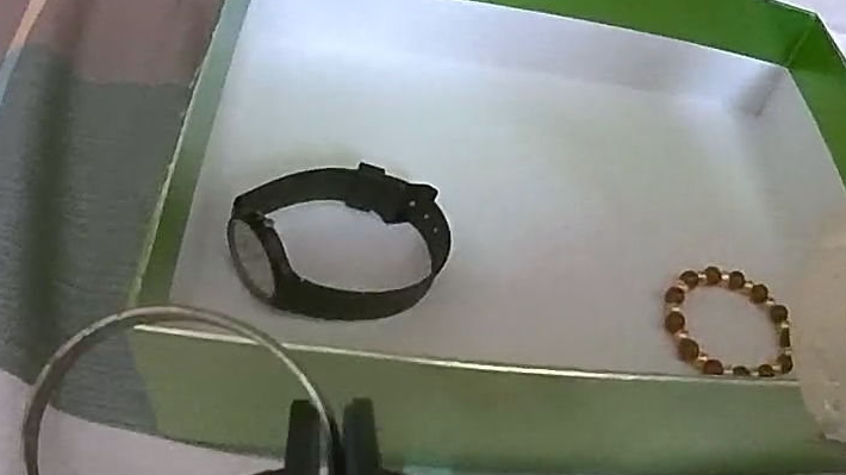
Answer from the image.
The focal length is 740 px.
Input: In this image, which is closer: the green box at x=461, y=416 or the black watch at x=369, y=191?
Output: the green box
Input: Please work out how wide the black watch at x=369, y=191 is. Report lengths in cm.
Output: about 8.1 cm
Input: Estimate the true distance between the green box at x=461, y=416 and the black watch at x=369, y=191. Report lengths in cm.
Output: about 10.9 cm
